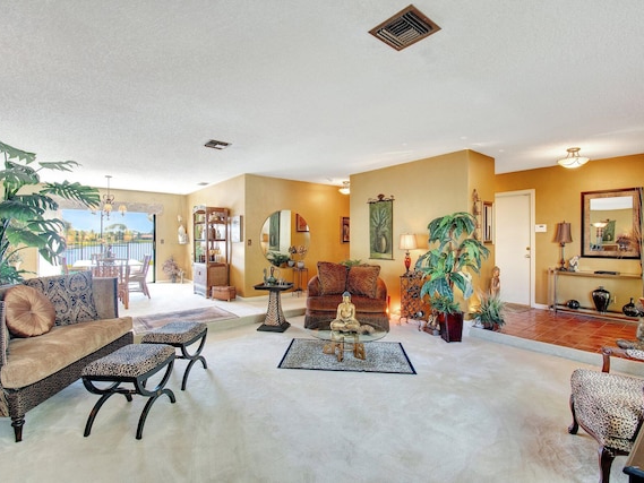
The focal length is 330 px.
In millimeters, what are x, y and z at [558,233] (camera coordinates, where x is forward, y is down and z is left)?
(5837, -135, -4089)

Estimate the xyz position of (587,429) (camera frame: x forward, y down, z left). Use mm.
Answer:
(2000, 1114, -1574)

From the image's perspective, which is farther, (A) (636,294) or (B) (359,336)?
(A) (636,294)

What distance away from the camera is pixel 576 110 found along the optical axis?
3380mm

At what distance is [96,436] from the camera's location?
89.0 inches

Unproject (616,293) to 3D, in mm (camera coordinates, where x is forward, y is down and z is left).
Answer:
(5355, 827, -4658)

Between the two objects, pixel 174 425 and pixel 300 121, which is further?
pixel 300 121

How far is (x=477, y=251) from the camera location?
437cm

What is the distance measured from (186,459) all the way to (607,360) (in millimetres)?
3031

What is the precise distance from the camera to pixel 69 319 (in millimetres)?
3314

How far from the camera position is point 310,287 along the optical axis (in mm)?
5139

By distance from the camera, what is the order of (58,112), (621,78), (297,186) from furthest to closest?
(297,186) > (58,112) > (621,78)

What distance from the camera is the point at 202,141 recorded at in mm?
4477

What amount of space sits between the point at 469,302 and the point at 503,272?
2190mm

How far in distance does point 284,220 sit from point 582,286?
5600 mm

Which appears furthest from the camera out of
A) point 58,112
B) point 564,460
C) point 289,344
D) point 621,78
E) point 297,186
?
point 297,186

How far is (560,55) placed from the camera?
7.83 feet

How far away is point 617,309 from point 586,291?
0.45 meters

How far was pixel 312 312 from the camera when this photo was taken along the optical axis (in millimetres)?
4955

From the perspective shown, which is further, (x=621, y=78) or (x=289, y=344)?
(x=289, y=344)

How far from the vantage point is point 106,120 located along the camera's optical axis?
142 inches

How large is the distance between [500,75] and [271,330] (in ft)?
13.3

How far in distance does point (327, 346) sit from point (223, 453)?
6.59 ft
